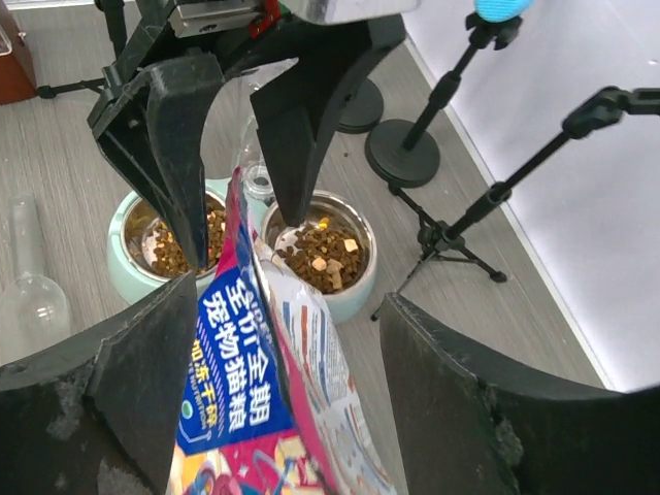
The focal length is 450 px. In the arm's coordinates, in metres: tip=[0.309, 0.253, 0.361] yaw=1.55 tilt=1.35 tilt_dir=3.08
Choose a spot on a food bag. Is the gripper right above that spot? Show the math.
Food bag: at (272, 430)
Where the gripper would land: (239, 372)
Offset right in the image ≈ 0.017 m
Offset up in the image ≈ -0.033 m
Image right, in the arm's axes = (cos(yaw), sin(yaw)) = (cos(1.55), sin(1.55)) = (0.021, 1.000)
Image up, in the arm's axes = (-sin(yaw), cos(yaw)) = (-1.000, 0.021)
Move = offset right · image right + offset up · image up = 0.017 · (0.021, 1.000) + (-0.033) · (-1.000, 0.021) = (0.033, 0.016) m
Target = tip + move = (0.309, 0.253) + (0.033, 0.016) = (0.342, 0.269) m
Length of the move = √(0.033² + 0.016²) = 0.037 m
Lined up (within 0.02 m)? 0.037 ≥ 0.02, so no
